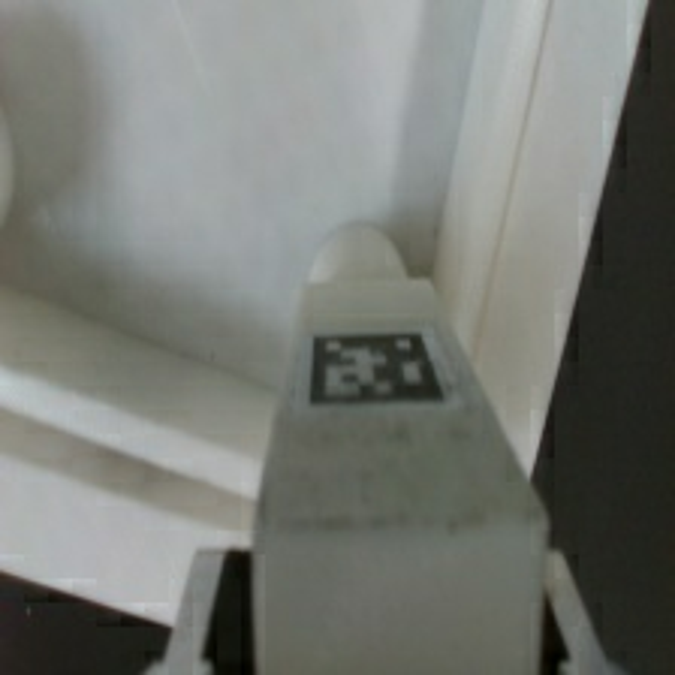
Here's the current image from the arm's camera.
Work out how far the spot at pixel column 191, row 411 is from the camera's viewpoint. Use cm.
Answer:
12.4 centimetres
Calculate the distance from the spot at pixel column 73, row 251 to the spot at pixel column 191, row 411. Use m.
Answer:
0.043 metres
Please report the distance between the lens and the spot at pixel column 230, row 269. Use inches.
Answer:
5.3 inches
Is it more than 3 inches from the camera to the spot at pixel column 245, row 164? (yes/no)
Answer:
yes
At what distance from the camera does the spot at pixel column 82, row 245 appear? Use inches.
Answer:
5.2 inches
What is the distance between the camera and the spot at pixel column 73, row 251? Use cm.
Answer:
13.1 centimetres
